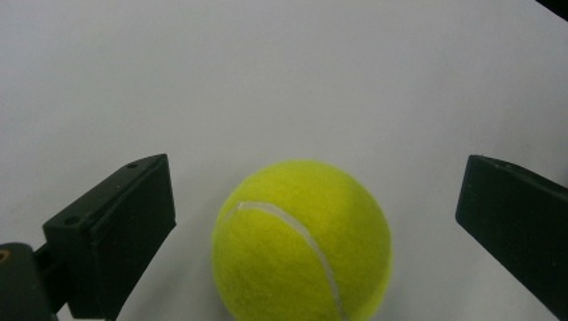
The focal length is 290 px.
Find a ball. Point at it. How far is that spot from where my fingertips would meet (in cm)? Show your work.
Where the fingertips would meet: at (310, 165), depth ≈ 11.2 cm
Ball: at (302, 244), depth ≈ 8.3 cm
Ahead = object depth - fingertip depth = 8.3 - 11.2 = -2.9 cm
Right of the fingertips ≈ -0.5 cm
Down from the fingertips ≈ 2.2 cm
Distance = √(ahead² + right² + down²) = √((-2.9)² + (-0.5)² + 2.2²) = 3.7 cm
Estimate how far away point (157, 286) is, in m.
0.126
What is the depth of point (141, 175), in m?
0.078
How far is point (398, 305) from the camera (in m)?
0.147
